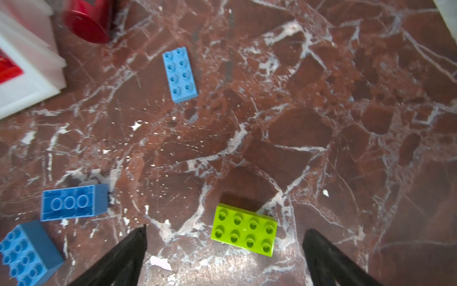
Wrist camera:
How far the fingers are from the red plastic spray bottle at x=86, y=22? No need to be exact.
11 in

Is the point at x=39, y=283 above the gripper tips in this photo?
no

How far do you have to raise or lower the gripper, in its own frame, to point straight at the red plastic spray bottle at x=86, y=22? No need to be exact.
up: 5 in

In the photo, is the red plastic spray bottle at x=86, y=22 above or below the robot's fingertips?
above

